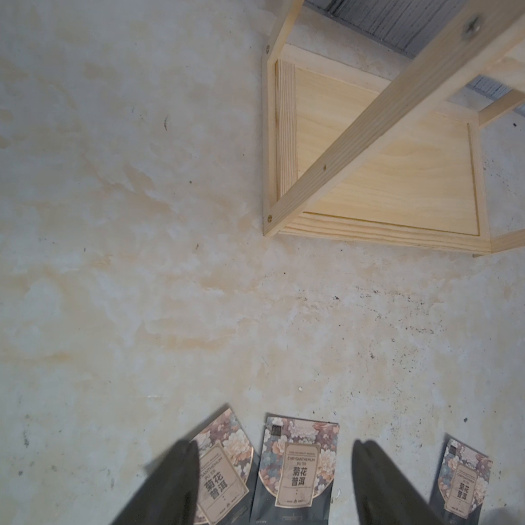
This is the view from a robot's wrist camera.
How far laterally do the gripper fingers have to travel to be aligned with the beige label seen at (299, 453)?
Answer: 3.0 centimeters right or so.
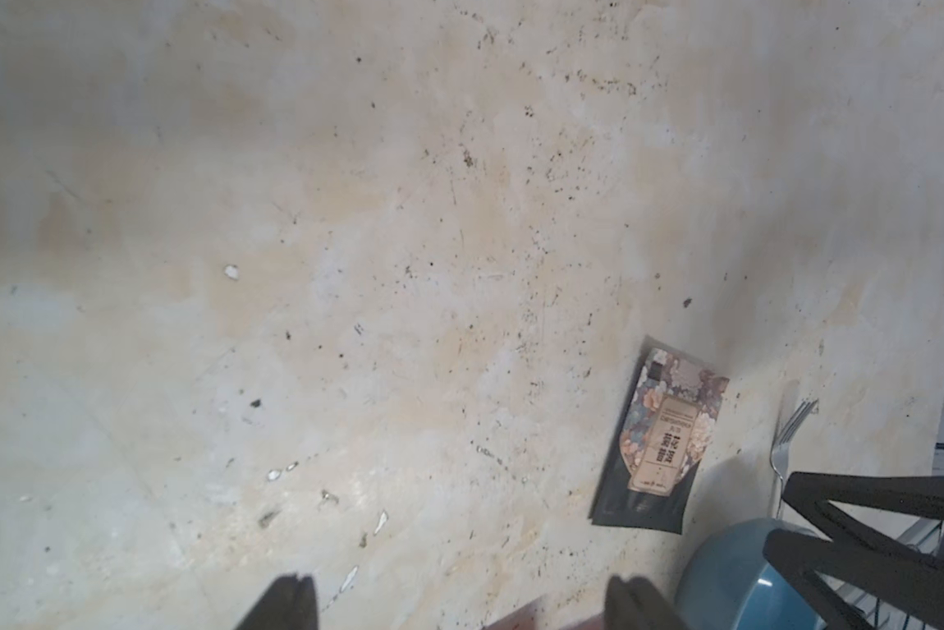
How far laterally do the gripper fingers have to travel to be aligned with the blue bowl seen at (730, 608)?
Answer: 15.4 centimeters right or so.
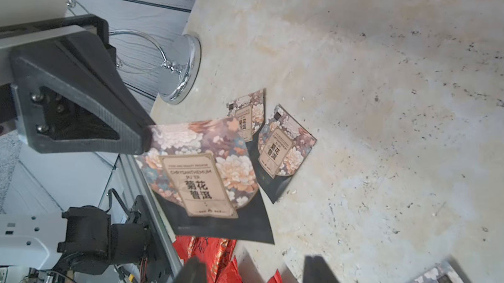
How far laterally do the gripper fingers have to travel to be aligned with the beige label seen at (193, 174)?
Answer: 3.3 centimeters left or so.
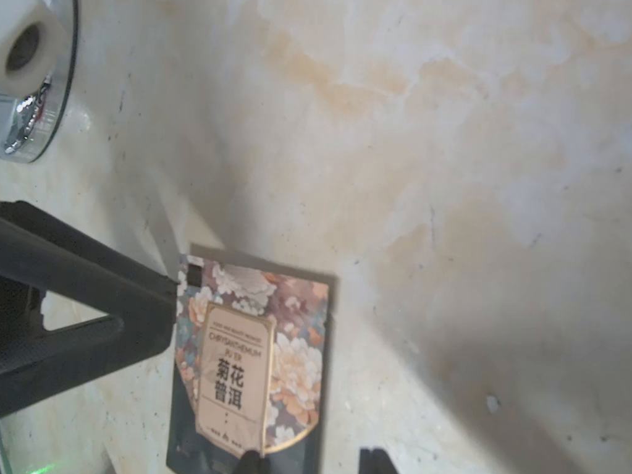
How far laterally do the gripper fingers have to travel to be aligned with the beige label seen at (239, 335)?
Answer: 3.1 centimeters left or so.
